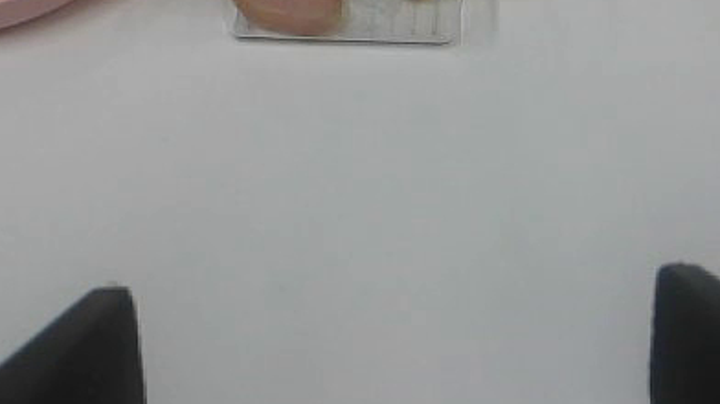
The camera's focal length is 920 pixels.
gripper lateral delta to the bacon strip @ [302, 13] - left by 3.3 cm
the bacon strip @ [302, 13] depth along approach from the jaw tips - 35.0 cm
